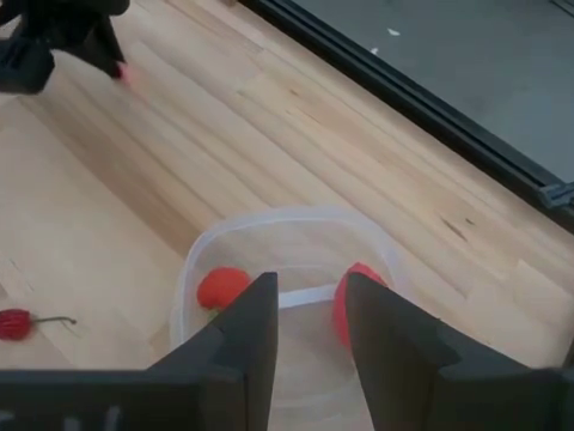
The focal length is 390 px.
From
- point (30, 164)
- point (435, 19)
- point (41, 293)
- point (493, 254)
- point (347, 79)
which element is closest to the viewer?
point (41, 293)

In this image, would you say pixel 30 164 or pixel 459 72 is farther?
pixel 459 72

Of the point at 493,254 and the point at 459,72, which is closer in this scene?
the point at 493,254

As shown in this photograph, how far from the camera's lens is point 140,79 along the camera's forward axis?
1.327 ft

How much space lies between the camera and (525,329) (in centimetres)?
34.1

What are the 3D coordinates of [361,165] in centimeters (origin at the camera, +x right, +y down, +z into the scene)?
(7.5, -5.0, 39.4)

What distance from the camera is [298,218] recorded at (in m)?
0.357

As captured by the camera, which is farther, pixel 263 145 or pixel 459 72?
pixel 459 72

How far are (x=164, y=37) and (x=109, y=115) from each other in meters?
0.123

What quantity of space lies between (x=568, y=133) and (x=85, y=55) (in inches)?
78.06

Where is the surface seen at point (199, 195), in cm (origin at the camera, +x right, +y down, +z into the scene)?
(-8.1, -1.8, 35.4)

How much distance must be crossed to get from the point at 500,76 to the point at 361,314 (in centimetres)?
208.2

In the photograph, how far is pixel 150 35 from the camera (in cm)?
43.5

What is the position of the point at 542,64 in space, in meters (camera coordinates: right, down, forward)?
(1.237, -0.733, 1.883)

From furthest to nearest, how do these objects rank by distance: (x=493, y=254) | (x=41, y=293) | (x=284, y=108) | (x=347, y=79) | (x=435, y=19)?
(x=435, y=19) > (x=347, y=79) > (x=284, y=108) > (x=493, y=254) > (x=41, y=293)

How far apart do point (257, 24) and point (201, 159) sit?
0.675 ft

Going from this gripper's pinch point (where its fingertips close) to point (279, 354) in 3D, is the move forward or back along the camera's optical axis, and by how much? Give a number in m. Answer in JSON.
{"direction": "forward", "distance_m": 0.191}

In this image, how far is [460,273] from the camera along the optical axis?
356 millimetres

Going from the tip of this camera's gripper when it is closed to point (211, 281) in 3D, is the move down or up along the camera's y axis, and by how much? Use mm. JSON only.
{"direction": "down", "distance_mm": 28}

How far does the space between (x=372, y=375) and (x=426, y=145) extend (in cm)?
37.5

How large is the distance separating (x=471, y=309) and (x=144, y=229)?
295 millimetres

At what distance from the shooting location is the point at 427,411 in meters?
0.061

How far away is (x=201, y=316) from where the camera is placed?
304mm

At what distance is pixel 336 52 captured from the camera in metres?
0.442

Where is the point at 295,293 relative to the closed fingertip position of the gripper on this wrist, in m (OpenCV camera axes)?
(-0.001, 0.047, 0.216)

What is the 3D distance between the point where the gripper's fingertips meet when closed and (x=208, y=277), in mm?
185

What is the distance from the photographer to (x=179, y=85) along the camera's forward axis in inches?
16.08
